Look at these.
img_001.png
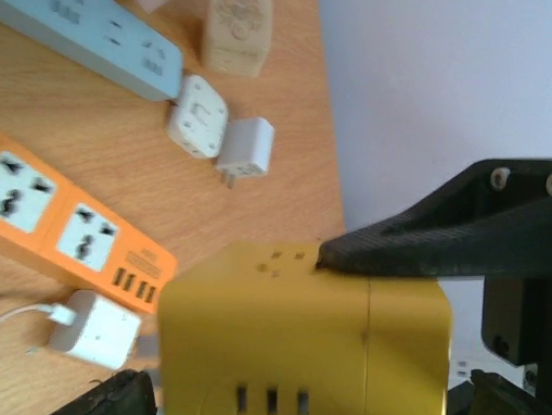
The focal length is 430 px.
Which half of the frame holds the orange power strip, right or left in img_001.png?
Left.
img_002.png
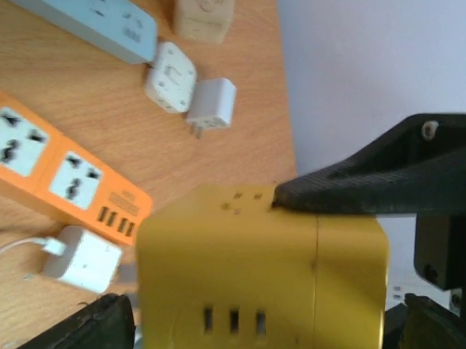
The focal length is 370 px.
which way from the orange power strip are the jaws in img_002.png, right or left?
Right.
